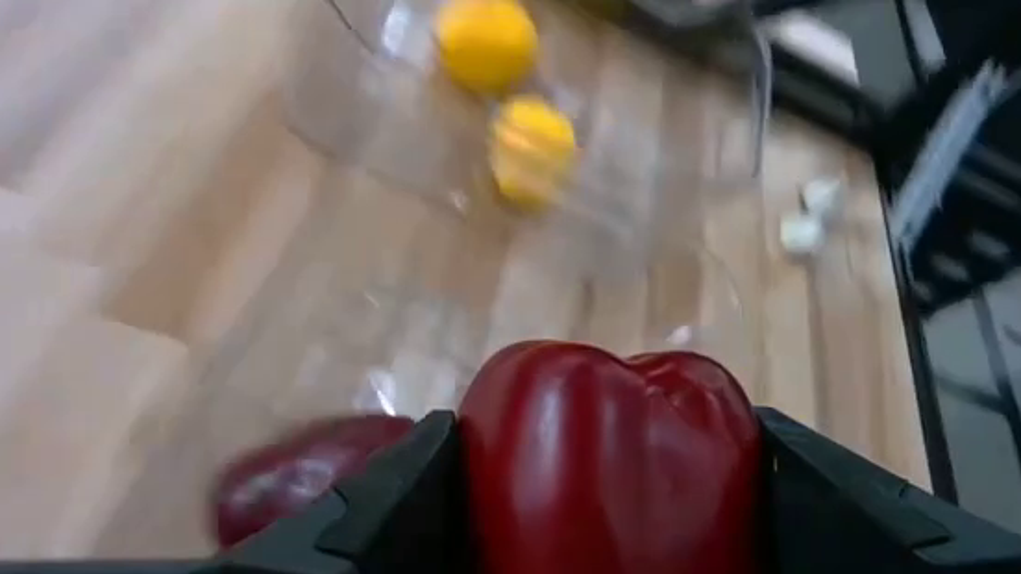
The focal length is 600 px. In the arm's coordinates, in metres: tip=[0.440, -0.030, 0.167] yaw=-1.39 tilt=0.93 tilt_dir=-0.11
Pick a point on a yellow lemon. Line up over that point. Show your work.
Yellow lemon: at (489, 39)
Where the gripper would land: (602, 443)
Error right in the picture ≈ 0.000 m
Error up in the picture ≈ 0.301 m
Picture right, in the arm's axes = (cos(yaw), sin(yaw)) = (cos(-1.39), sin(-1.39)) = (0.180, -0.984)
Picture up, in the arm's axes = (-sin(yaw), cos(yaw)) = (0.984, 0.180)
Move = error right × picture right + error up × picture up = 0.000 × (0.180, -0.984) + 0.301 × (0.984, 0.180) = (0.296, 0.054) m
New position = tip + move = (0.440, -0.030) + (0.296, 0.054) = (0.736, 0.024) m
Length of the move = √(0.296² + 0.054²) = 0.301 m
Lined up to begin with (within 0.02 m)? 0.301 ≥ 0.02, so no
